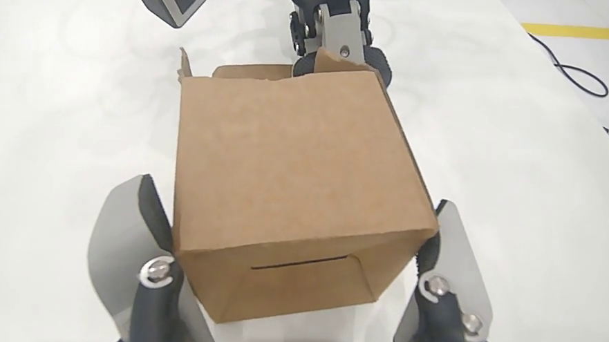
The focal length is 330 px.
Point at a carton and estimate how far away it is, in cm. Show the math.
Position in the image: (292, 173)
Opposite edges: (174, 204), (421, 175)
Apparent size = sqrt((421 - 174)^2 + (204 - 175)^2) = 249 px
True size ≈ 8.1 cm
Distance = focal length * true size / apparent size = 330 * 8.1 / 249 = 10.7 cm
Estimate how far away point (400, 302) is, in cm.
16.7
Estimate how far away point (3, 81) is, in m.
0.244
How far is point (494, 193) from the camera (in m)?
0.211
